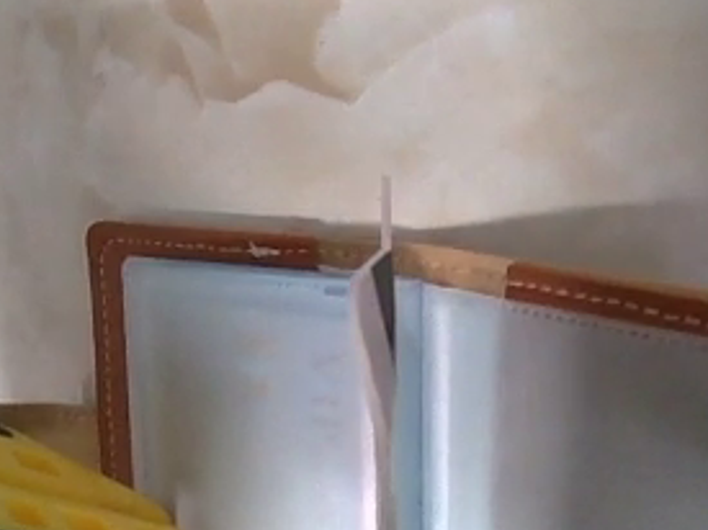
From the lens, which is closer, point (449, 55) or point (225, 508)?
point (449, 55)

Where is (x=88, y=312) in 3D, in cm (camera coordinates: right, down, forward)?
(-5.7, 1.0, 22.0)

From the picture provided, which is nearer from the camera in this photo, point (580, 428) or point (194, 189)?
point (580, 428)

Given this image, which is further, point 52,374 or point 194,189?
point 52,374

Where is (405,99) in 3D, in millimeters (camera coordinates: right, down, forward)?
(9, -27, 168)

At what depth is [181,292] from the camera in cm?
19.0

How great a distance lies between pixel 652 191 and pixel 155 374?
4.06 inches

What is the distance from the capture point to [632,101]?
0.478ft

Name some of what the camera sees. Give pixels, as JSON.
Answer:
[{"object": "thin credit card", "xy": [384, 459]}]

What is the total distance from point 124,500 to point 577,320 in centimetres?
9.7

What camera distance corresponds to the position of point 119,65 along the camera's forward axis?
205 millimetres

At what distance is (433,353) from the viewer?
0.509ft

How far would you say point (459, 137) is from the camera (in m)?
0.163

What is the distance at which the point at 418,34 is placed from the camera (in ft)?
0.541

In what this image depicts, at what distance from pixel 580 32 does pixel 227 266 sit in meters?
0.074

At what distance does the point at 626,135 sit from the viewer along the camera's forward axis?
0.146 m

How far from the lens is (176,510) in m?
0.199
